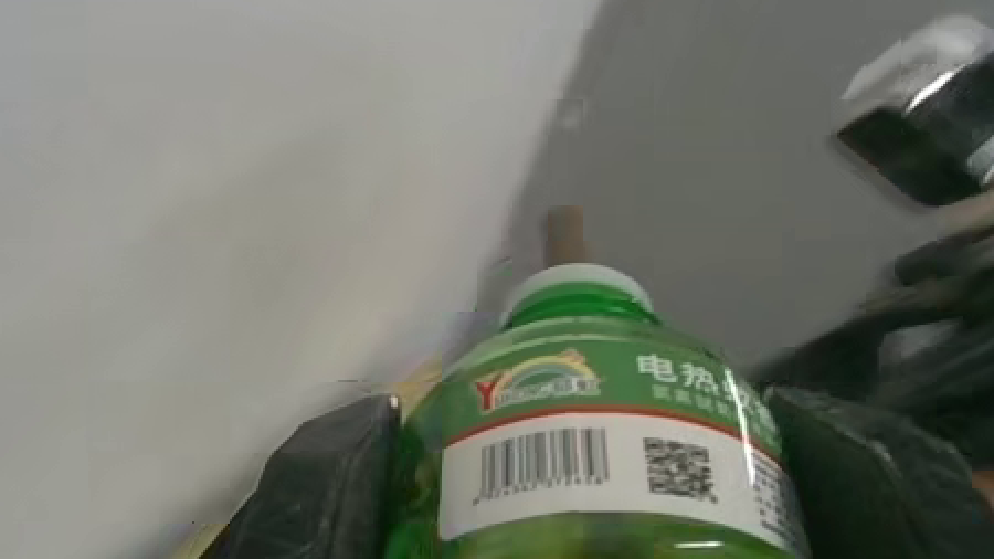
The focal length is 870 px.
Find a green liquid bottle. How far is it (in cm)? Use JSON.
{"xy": [597, 524], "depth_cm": 7.1}
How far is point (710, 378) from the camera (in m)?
0.084
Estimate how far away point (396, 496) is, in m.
0.085
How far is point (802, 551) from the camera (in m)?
0.076
